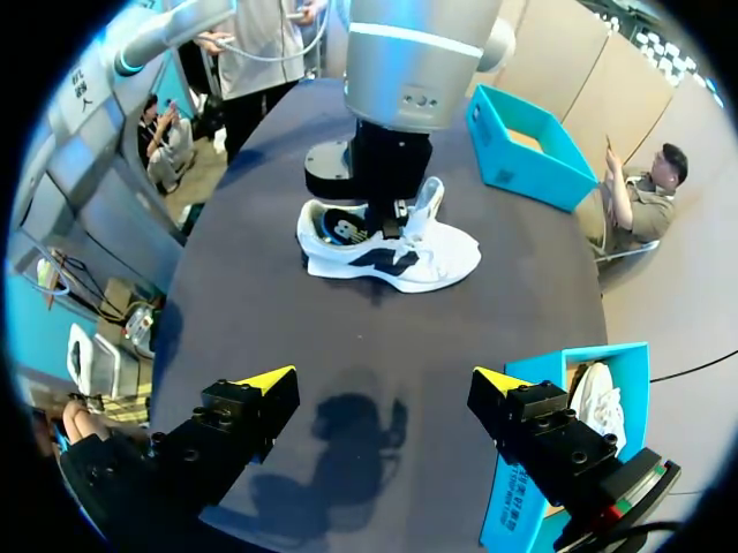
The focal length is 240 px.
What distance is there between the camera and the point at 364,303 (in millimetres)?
379

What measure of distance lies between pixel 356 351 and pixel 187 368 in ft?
1.016

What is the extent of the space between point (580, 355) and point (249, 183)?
69.6cm

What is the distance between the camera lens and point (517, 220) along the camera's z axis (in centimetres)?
48.3

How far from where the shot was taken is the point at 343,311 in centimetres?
37.1

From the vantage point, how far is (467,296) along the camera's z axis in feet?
1.311

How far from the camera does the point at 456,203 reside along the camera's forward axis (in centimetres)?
47.8

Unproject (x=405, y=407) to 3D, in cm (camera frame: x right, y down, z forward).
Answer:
(2.9, 18.2, 32.4)

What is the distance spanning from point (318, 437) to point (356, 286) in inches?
9.65

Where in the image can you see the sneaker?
(444, 257)

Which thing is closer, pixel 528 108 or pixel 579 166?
pixel 579 166

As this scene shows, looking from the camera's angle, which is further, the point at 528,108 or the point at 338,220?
the point at 528,108

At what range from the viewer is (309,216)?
0.308 metres

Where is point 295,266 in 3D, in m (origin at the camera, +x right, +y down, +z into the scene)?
(-0.151, -0.028, 0.391)

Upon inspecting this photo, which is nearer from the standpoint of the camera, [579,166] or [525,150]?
[525,150]

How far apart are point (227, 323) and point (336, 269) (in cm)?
20.9

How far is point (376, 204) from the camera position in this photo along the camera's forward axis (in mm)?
241

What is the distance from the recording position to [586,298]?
42.7 centimetres
